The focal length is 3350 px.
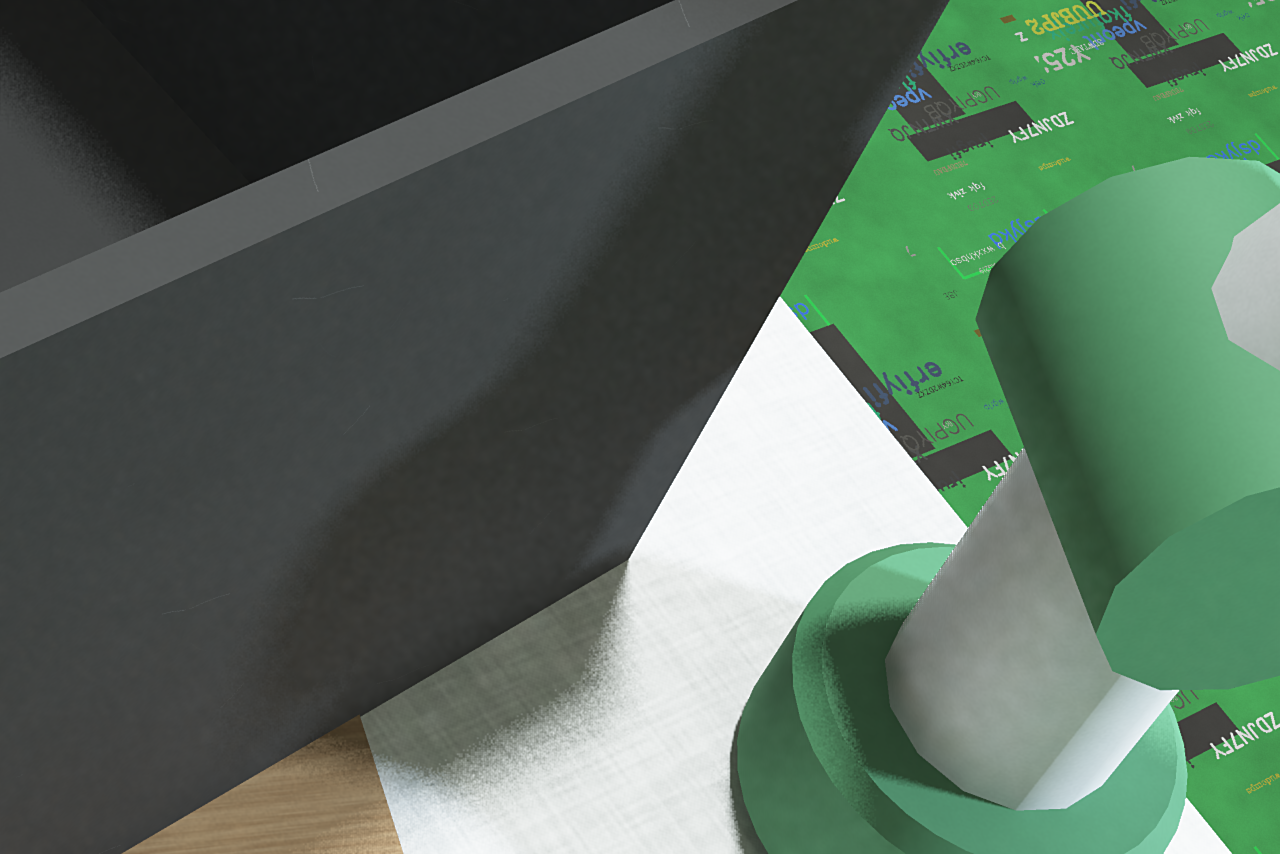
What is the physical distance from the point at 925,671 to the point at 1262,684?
141.7 centimetres

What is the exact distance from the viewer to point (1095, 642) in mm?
548

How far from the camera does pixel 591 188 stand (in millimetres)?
481

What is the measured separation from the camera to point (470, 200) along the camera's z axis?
453mm

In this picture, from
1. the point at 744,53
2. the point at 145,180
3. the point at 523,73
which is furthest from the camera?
the point at 145,180

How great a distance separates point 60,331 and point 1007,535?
0.205m

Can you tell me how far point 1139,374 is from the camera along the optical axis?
0.516 meters

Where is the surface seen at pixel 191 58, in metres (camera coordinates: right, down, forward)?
(-0.088, -0.072, 0.657)

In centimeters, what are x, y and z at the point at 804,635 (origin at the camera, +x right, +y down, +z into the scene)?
(2.9, 3.7, 59.5)

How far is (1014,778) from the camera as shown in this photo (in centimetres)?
57.6

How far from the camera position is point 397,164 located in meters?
0.433

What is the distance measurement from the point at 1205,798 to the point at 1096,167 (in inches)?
19.53

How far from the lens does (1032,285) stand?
53.7 cm

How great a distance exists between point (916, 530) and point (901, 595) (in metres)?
0.063

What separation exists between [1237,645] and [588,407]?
11.2 centimetres

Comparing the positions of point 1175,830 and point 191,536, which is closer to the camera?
point 191,536

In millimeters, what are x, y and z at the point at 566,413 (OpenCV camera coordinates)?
(-12, -2, 547)

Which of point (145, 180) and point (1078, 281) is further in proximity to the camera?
point (145, 180)

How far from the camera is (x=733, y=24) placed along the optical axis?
0.475 m

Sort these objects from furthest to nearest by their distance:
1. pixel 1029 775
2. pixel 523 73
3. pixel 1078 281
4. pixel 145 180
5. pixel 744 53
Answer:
pixel 145 180 → pixel 1029 775 → pixel 1078 281 → pixel 744 53 → pixel 523 73

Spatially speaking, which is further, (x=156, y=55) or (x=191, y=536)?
(x=156, y=55)

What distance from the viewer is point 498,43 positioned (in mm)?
593

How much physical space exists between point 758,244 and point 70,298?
176mm
